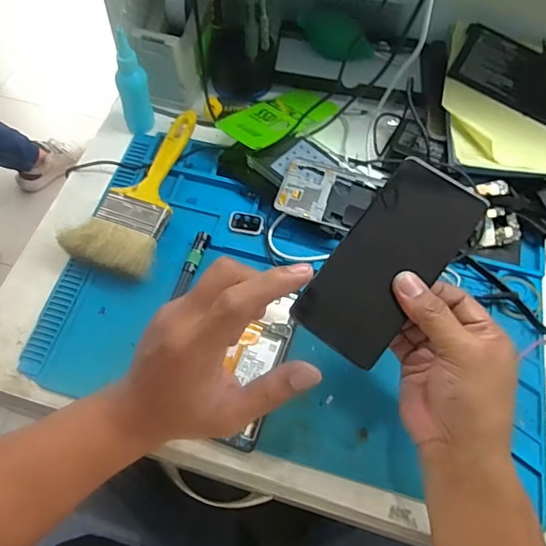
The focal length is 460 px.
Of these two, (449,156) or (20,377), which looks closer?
(20,377)

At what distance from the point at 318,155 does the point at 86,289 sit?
0.288m

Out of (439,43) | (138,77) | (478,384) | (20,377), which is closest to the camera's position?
(478,384)

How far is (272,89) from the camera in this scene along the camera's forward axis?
0.619 metres

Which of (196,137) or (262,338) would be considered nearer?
(262,338)

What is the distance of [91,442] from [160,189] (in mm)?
286

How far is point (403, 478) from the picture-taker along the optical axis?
395mm

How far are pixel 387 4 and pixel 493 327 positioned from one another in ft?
1.446

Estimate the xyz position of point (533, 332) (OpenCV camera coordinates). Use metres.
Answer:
(0.253, 0.060, 0.470)

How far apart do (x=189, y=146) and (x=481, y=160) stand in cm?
32.4

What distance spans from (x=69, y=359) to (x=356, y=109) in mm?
451

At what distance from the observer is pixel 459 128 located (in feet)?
1.748

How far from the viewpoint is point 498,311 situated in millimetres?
481

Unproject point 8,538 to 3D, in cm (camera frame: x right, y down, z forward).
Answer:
(-19.1, 19.1, 31.3)

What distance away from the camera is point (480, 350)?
30.9cm

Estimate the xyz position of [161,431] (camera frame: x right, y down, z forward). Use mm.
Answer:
(-80, 112, 316)

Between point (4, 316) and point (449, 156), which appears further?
point (449, 156)

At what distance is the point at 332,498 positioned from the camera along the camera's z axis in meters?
0.387

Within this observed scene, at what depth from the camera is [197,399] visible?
291 millimetres

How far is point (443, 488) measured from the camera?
0.318m

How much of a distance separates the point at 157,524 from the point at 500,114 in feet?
2.212

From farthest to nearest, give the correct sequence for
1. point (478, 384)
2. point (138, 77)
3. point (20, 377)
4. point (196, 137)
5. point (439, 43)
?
1. point (439, 43)
2. point (196, 137)
3. point (138, 77)
4. point (20, 377)
5. point (478, 384)

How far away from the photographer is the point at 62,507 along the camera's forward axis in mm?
330
